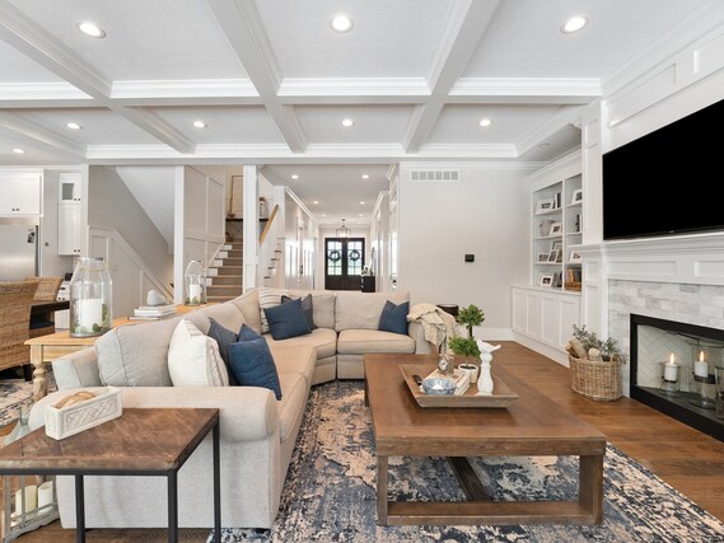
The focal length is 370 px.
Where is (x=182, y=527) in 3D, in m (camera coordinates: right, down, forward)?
(-0.77, 1.10, 1.56)

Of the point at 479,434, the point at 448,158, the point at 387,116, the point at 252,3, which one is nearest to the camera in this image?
the point at 479,434

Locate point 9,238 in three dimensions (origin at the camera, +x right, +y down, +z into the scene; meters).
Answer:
(-5.63, -0.53, 5.67)

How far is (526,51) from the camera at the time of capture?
9.98 feet

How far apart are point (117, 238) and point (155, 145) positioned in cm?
200

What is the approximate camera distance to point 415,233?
5768 millimetres

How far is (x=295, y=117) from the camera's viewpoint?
13.8 ft

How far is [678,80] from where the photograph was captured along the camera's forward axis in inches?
111

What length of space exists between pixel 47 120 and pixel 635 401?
6.83m

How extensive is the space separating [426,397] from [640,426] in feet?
6.47

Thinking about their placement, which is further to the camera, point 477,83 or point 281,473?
point 477,83

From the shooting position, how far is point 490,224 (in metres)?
5.77

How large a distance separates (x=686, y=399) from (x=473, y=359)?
1.76 metres

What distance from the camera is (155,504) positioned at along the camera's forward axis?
1529mm

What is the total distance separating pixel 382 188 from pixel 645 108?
17.6 ft

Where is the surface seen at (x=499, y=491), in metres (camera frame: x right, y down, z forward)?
(0.70, 1.13, 1.94)

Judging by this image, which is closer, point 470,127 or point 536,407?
point 536,407

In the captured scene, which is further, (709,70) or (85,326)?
(709,70)

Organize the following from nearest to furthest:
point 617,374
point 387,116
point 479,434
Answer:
point 479,434, point 617,374, point 387,116

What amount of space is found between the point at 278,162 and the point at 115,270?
11.2ft

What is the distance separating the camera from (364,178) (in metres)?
7.18

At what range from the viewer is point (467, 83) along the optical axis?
3505 mm

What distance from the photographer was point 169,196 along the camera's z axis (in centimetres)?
651
